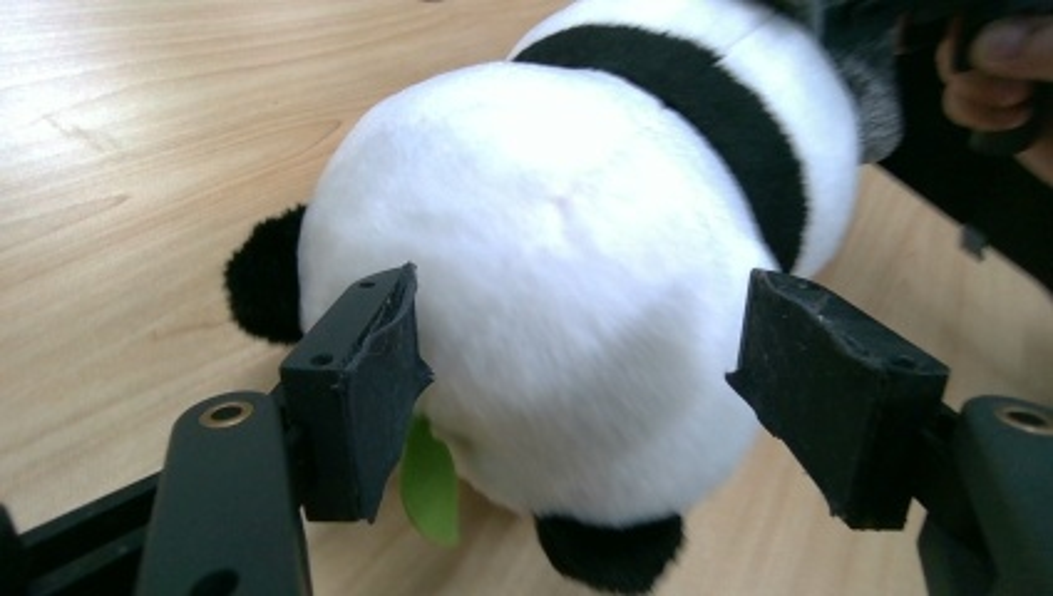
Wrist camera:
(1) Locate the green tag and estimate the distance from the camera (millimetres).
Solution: (430, 480), 128 millimetres
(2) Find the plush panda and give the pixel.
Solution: (560, 271)
